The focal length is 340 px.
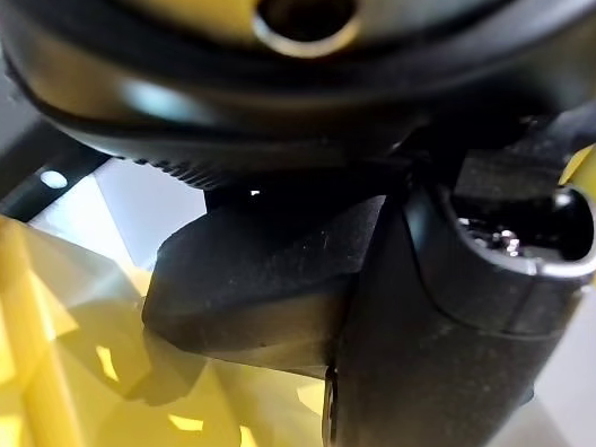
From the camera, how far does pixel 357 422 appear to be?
0.244 ft

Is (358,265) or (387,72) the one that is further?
(358,265)

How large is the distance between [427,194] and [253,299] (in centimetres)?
4.5

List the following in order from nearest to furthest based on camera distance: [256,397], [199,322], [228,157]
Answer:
[228,157], [199,322], [256,397]

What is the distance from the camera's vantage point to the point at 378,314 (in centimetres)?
6.7

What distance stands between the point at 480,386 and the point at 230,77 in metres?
0.068

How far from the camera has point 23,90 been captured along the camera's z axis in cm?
6.0

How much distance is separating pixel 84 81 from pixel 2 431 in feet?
0.273

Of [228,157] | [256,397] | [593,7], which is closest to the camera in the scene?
[593,7]

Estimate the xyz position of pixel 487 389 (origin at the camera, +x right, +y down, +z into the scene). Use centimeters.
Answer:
(3.6, 3.1, 6.1)

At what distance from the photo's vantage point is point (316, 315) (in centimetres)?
7.8

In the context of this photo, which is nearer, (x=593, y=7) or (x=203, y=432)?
(x=593, y=7)

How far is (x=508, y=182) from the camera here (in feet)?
0.190

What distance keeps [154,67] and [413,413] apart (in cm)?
7.7

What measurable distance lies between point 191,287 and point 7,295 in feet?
0.180

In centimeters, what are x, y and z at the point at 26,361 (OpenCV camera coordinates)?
(-7.3, 3.7, 9.1)

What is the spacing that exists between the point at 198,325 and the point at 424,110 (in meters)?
0.074

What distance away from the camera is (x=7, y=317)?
96 millimetres

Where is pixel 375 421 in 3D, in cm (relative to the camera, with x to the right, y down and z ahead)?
(1.7, 4.4, 7.2)

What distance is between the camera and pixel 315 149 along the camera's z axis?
6.2cm

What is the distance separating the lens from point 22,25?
49 millimetres

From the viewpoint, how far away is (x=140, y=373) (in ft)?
0.345

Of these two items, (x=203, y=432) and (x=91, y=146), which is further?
(x=203, y=432)
